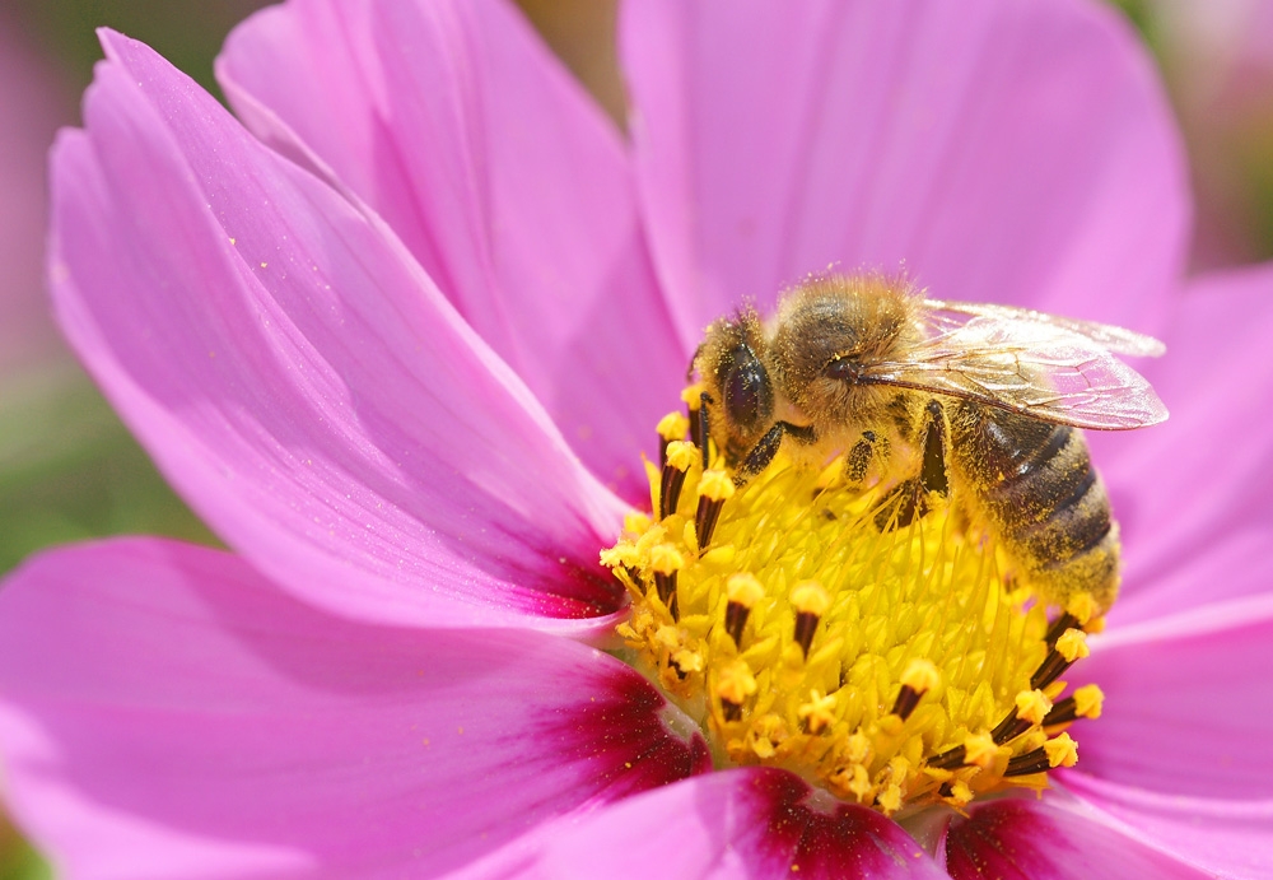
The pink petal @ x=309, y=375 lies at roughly six centimetres from the camera.
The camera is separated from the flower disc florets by six centimetres.
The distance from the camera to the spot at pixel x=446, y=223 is seven centimetres.
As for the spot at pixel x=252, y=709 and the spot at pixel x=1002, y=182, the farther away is the spot at pixel x=1002, y=182.
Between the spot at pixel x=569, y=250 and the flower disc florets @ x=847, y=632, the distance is two centimetres.
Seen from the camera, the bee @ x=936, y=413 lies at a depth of six centimetres.
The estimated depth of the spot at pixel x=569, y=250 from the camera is seven centimetres.
